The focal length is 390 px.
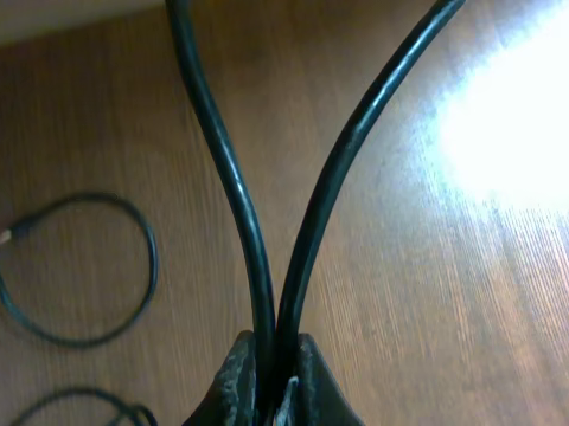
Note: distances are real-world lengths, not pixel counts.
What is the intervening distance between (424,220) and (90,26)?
1.292 feet

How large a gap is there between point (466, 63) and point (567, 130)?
4.30 inches

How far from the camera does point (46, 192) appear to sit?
379 mm

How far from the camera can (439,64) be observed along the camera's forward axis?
36.5cm

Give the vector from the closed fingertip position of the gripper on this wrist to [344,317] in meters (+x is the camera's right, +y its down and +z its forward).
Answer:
(0.054, 0.058, 0.246)

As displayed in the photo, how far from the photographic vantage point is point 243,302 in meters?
0.349

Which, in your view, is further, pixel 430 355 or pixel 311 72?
pixel 311 72

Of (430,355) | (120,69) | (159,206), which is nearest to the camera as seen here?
(430,355)

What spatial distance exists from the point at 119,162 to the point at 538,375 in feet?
1.394

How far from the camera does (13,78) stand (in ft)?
1.315

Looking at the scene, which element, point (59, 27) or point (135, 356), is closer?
point (135, 356)

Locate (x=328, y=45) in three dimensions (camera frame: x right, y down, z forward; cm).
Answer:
(4.4, -16.5, 37.6)

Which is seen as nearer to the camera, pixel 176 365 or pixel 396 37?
pixel 176 365

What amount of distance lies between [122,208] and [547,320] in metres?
0.396

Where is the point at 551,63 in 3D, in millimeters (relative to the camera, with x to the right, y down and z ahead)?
(250, -141, 358)

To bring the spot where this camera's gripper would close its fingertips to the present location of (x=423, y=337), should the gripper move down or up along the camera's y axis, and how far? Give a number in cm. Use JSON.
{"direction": "down", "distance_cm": 7.4}

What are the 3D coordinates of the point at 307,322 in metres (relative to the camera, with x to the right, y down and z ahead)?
(0.020, 0.097, 0.342)

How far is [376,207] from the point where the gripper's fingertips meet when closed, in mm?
273

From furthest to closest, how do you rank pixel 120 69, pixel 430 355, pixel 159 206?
pixel 120 69
pixel 159 206
pixel 430 355

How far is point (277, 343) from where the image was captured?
85 millimetres

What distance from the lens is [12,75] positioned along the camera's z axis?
15.81 inches

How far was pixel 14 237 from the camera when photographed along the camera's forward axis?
375 millimetres

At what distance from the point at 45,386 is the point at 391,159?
0.384 metres

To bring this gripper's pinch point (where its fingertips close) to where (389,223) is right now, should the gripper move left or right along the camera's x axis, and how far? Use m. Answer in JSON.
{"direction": "right", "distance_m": 0.096}

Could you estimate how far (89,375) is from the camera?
1.151 ft

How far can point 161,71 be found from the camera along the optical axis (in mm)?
387

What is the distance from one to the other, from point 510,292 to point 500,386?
79 millimetres
